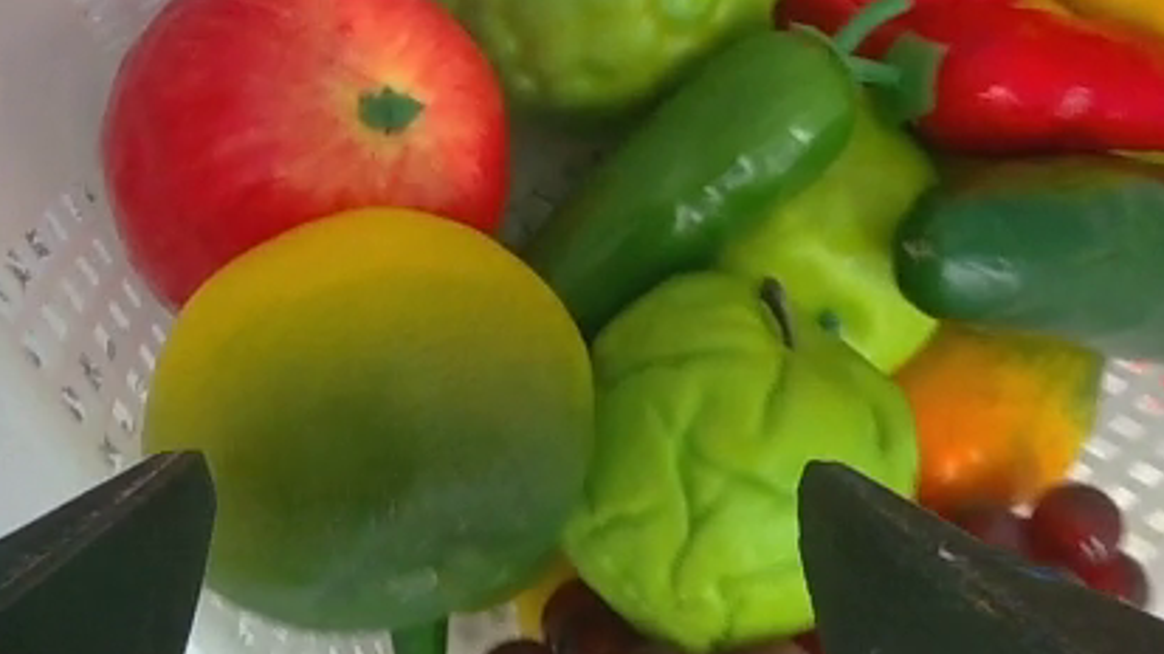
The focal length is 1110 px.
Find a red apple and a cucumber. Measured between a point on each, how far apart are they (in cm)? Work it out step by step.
Red apple: at (302, 116), depth: about 18.5 cm
Cucumber: at (1097, 257), depth: about 21.3 cm
Difference across the image: about 15.0 cm
Depth difference = 21.3 - 18.5 = 2.8 cm
Total distance = sqrt(difference across the image^2 + depth difference^2) = sqrt(15.0^2 + 2.8^2) = 15.3 cm
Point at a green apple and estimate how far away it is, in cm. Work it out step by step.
Location: (731, 455)
Edges: (606, 598), (829, 333)
Size in pixels = sqrt((829 - 606)^2 + (598 - 333)^2) = 346 px
True size: about 6.1 cm
Distance = focal length * true size / size in pixels = 1110 * 6.1 / 346 = 19.6 cm
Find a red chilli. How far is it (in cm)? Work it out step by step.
Location: (1097, 88)
Edges: (1082, 154), (1110, 28)
Size in pixels = sqrt((1110 - 1082)^2 + (154 - 28)^2) = 129 px
True size: about 2.6 cm
Distance = focal length * true size / size in pixels = 1110 * 2.6 / 129 = 22.4 cm
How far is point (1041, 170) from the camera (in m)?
0.220
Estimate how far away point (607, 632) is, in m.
0.207
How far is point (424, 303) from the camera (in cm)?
16.4
